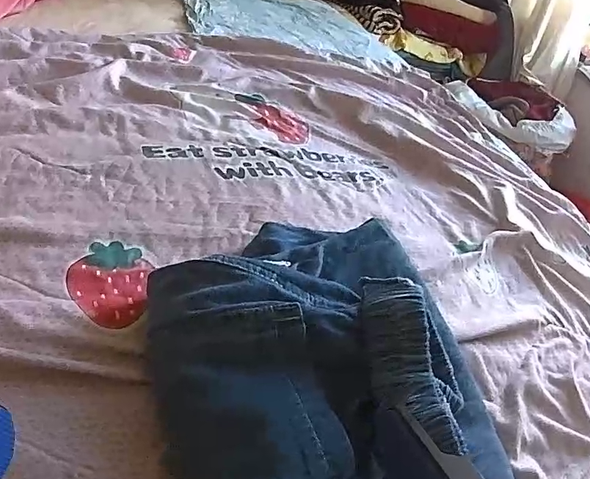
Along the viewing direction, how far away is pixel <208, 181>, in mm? 362
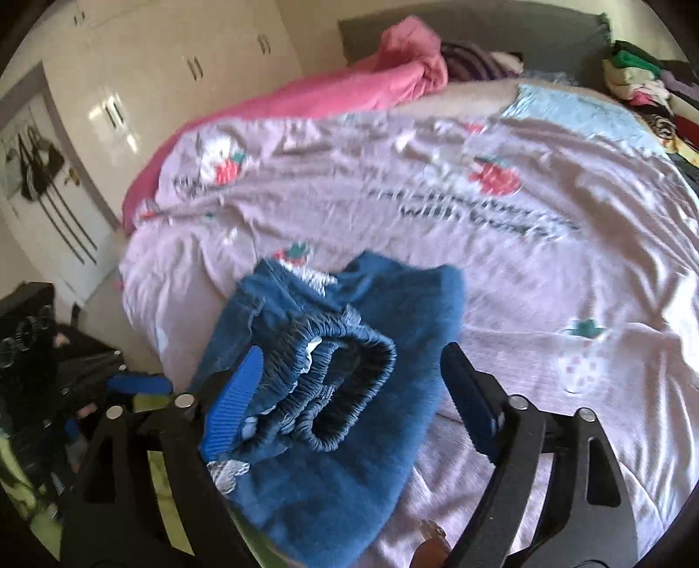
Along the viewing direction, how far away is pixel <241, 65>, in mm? 1752
